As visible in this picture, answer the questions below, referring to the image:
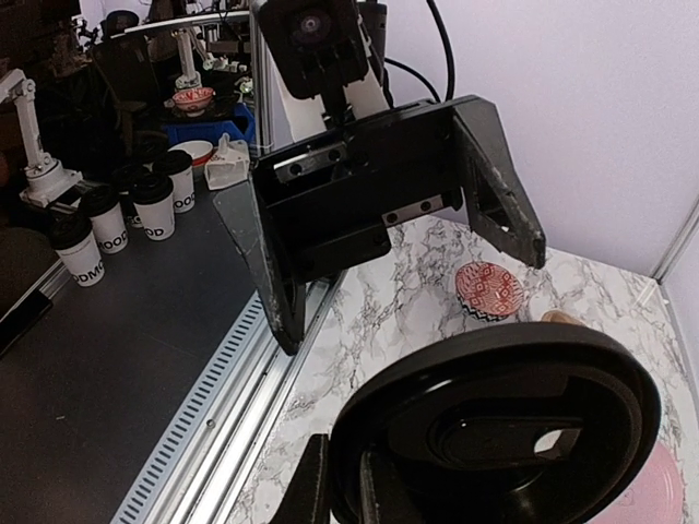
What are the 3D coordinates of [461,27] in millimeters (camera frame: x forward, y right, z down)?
(577, 221, -424)

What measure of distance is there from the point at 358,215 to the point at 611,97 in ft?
2.26

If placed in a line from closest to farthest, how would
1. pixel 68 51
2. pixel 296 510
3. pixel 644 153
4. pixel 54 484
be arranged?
pixel 296 510 < pixel 54 484 < pixel 644 153 < pixel 68 51

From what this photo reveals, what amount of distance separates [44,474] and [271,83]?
0.84 m

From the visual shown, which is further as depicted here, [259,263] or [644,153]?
[644,153]

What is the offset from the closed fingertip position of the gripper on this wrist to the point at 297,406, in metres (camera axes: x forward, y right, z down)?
(0.371, -0.057, 0.140)

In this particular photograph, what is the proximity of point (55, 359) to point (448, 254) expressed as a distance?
72.9 centimetres

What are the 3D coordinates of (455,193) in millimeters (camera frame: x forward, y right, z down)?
(199, 63, -36)

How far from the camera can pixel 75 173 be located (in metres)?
0.83

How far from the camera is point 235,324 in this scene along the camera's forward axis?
0.56m

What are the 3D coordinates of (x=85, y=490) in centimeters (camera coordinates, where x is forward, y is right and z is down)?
(33.8, -32.3, 29.2)

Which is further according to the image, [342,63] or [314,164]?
[314,164]

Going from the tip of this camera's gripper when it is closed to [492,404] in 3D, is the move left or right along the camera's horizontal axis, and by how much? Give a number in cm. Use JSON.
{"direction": "right", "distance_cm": 3.5}

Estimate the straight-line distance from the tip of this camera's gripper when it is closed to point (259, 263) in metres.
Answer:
0.07

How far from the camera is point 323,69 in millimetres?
140

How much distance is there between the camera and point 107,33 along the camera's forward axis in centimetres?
166.7

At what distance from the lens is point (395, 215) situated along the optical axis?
0.658 ft

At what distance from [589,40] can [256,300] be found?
2.490 feet

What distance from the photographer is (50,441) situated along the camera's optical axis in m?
0.37

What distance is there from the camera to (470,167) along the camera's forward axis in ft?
0.54

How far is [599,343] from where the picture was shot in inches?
2.37

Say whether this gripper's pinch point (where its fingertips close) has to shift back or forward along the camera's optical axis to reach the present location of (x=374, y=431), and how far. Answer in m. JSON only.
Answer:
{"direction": "back", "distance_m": 0.020}

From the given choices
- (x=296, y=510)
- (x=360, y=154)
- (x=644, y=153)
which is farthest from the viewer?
(x=644, y=153)

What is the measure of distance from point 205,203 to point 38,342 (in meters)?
0.46

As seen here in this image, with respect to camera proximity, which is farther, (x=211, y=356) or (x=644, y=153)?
(x=644, y=153)

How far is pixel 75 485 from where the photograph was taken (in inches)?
13.37

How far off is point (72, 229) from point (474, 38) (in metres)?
0.79
